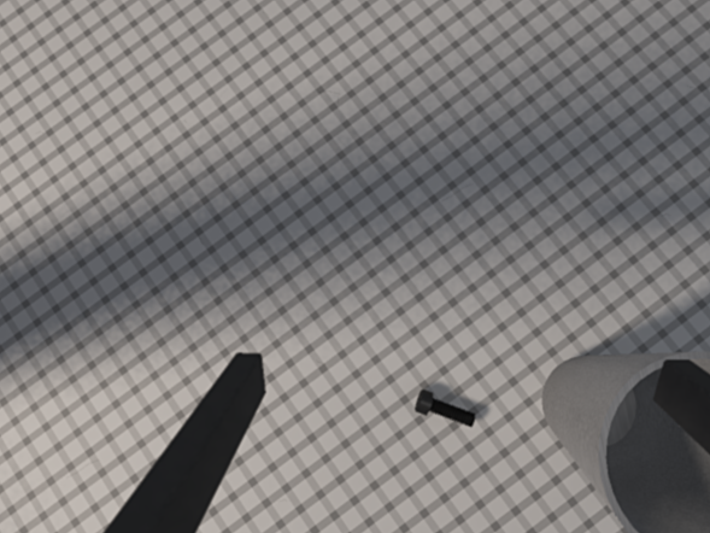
Looking at this photo, what's the depth of the bolt at pixel <442, 409>? Round it. 9 inches
Would the surface at <504, 497> be farther from the viewpoint than the cup at pixel <667, 462>? yes
How far back from the lens is the surface at <209, 333>? Round it. 11 inches
